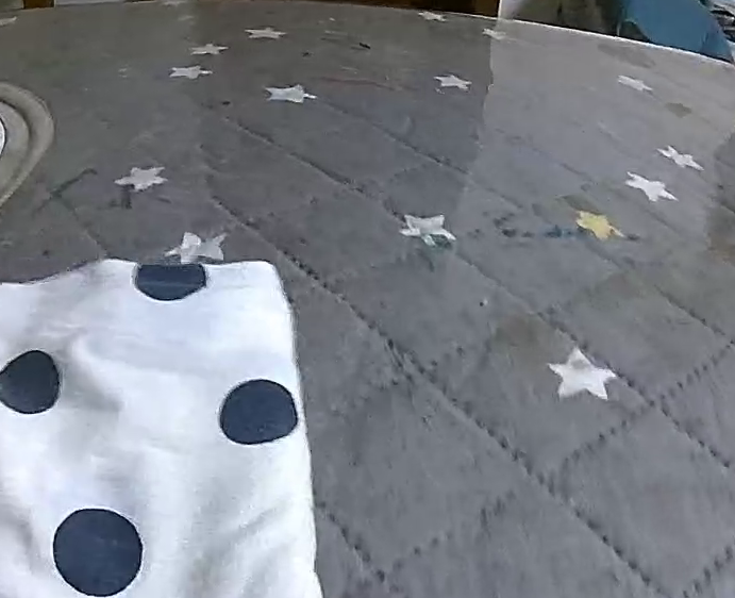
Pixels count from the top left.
Say which is nearer to the lens: the spot at <404, 483> or the spot at <332, 276>. Format: JSON
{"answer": "spot at <404, 483>"}
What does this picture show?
A white cloth with dark round spots lies on a grey surface patterned with stars and stitch-like diamond lines.
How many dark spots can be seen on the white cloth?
Four dark spots.
what is distance of the spot at <371, 215> to the camera
In m, please. Format: JSON
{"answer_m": 0.314}
From where the camera is, is the worktop located at <624, 396> the more distant one compared to the spot at <189, 16>? Format: JSON
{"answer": false}
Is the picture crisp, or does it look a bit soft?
It looks a bit soft, with fine detail smeared.
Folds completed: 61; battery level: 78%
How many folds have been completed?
61 folds have been completed.
